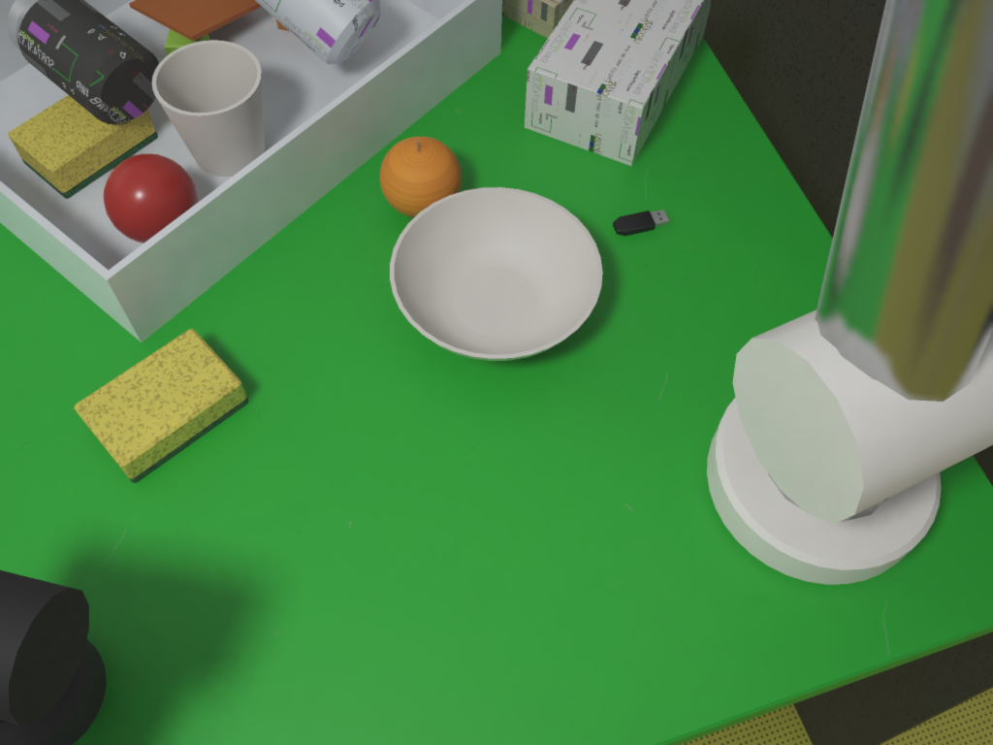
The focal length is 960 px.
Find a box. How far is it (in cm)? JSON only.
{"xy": [612, 72], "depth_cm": 74.8}
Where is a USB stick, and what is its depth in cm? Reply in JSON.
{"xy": [640, 222], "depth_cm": 74.5}
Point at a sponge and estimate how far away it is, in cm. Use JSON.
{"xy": [162, 404], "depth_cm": 63.1}
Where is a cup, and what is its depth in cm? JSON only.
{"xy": [212, 89], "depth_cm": 76.4}
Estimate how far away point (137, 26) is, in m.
0.855
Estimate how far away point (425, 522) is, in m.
0.623
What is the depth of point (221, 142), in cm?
72.6
